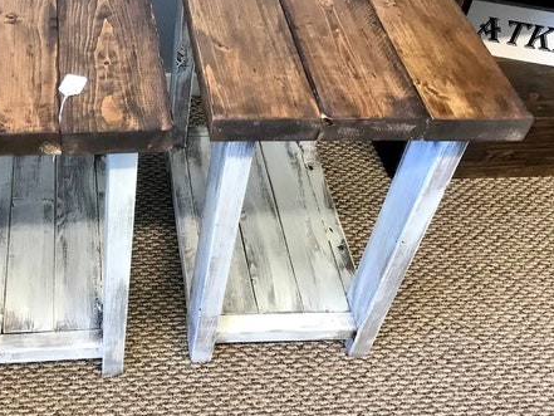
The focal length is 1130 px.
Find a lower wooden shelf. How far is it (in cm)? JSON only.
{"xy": [273, 245], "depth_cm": 206.1}
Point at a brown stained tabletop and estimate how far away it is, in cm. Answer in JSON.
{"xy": [327, 19], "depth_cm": 166.7}
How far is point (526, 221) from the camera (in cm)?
226.4
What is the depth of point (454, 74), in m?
1.594
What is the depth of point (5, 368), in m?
1.912
